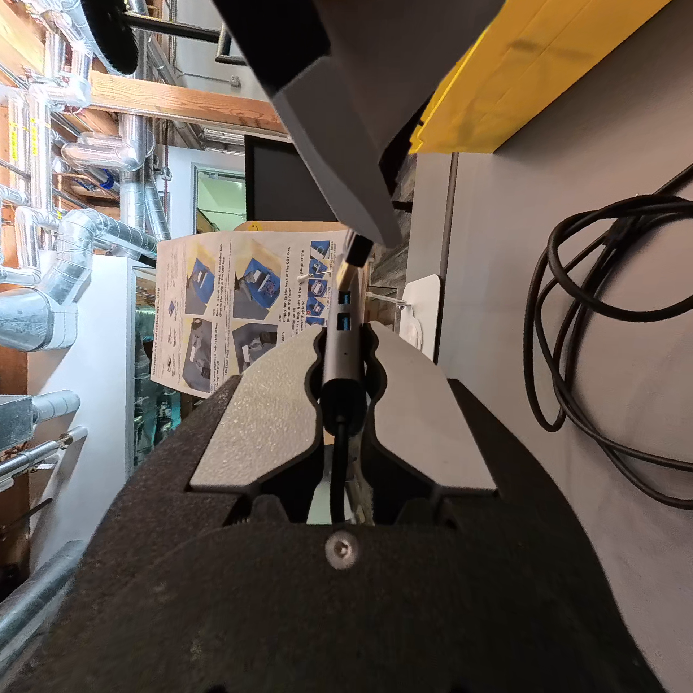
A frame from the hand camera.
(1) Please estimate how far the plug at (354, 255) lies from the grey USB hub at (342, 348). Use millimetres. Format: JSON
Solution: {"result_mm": 36}
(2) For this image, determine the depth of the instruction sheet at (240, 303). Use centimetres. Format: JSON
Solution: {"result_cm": 47.2}
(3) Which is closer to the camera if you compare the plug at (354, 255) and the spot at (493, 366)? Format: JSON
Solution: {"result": "plug at (354, 255)"}
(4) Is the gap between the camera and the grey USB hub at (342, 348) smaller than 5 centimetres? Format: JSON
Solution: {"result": false}
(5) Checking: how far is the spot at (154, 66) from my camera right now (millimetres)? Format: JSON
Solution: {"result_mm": 2816}
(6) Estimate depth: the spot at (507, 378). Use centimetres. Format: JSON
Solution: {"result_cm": 29.5}
